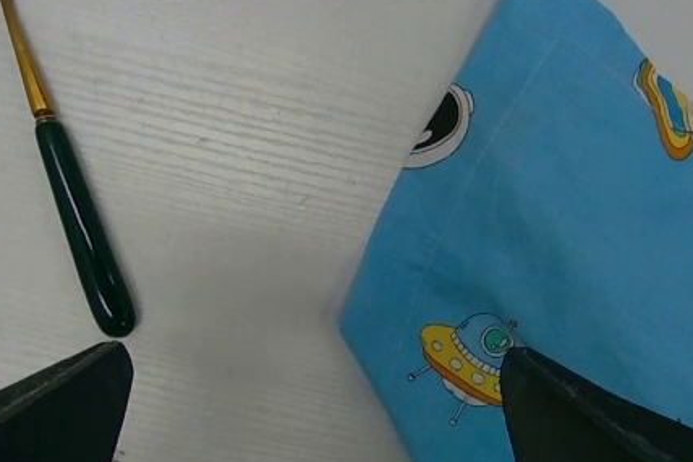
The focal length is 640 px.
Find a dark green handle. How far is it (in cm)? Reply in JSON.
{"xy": [102, 279], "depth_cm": 23.8}
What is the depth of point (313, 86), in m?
0.247
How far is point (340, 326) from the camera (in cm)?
25.8
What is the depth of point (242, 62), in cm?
24.3
